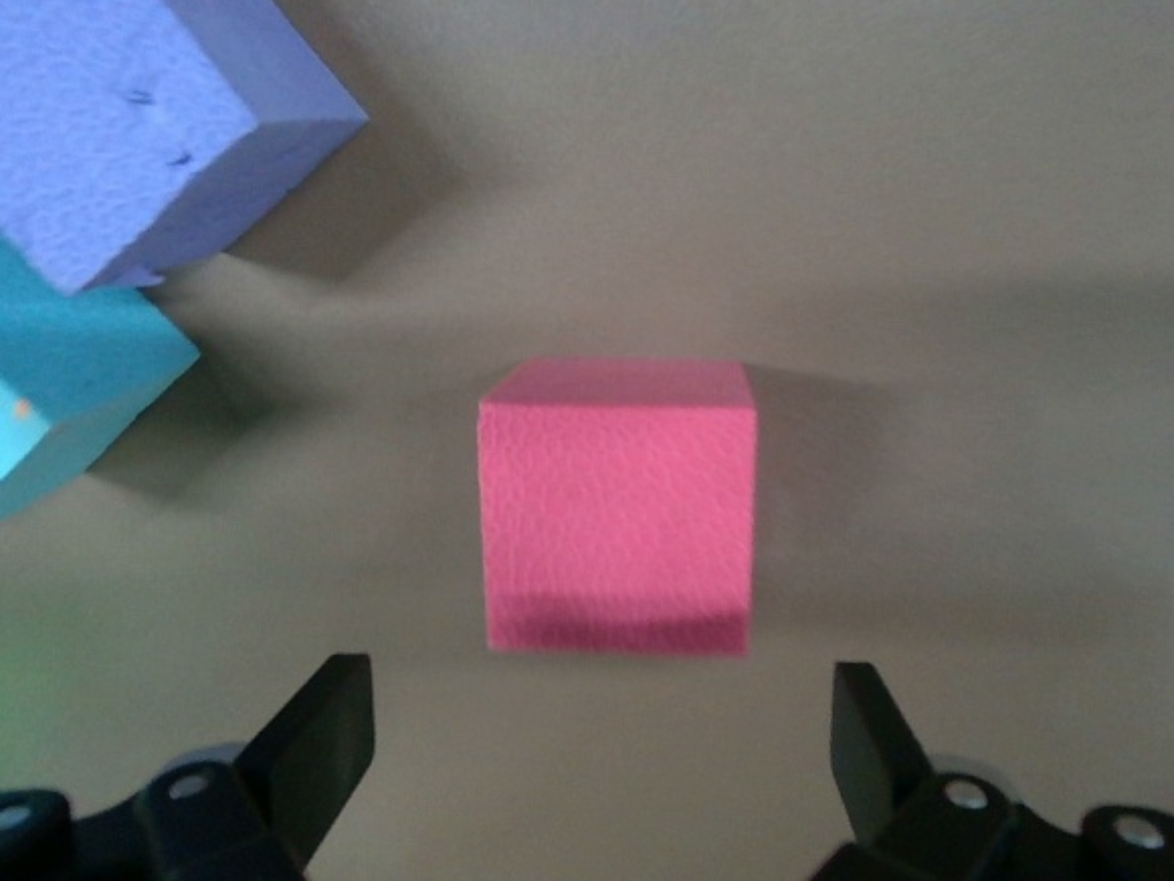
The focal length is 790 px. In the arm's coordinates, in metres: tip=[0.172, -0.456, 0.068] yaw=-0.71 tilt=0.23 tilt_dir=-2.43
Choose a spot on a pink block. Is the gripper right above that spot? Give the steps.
Pink block: pixel (617, 461)
Going straight down, the gripper lands at: (608, 664)
Offset right in the picture ≈ 0.003 m
Offset up in the picture ≈ 0.049 m
Picture right, in the arm's axes = (cos(yaw), sin(yaw)) = (cos(-0.71), sin(-0.71)) = (0.758, -0.652)
Picture up, in the arm's axes = (-sin(yaw), cos(yaw)) = (0.652, 0.758)
Move = offset right × picture right + offset up × picture up = 0.003 × (0.758, -0.652) + 0.049 × (0.652, 0.758) = (0.034, 0.035) m
Target = tip + move = (0.172, -0.456) + (0.034, 0.035) = (0.206, -0.421) m
Length of the move = √(0.034² + 0.035²) = 0.049 m
Lined up (within 0.02 m)? 0.049 ≥ 0.02, so no
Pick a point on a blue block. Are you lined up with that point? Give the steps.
Blue block: pixel (168, 104)
Going straight down, the gripper lands at: (608, 664)
Offset right in the picture ≈ -0.077 m
Offset up in the picture ≈ 0.121 m
Picture right, in the arm's axes = (cos(yaw), sin(yaw)) = (cos(-0.71), sin(-0.71)) = (0.758, -0.652)
Picture up, in the arm's axes = (-sin(yaw), cos(yaw)) = (0.652, 0.758)
Move = offset right × picture right + offset up × picture up = -0.077 × (0.758, -0.652) + 0.121 × (0.652, 0.758) = (0.021, 0.142) m
Target = tip + move = (0.172, -0.456) + (0.021, 0.142) = (0.193, -0.314) m
Length of the move = √(0.021² + 0.142²) = 0.144 m
Lined up (within 0.02 m)? 0.144 ≥ 0.02, so no
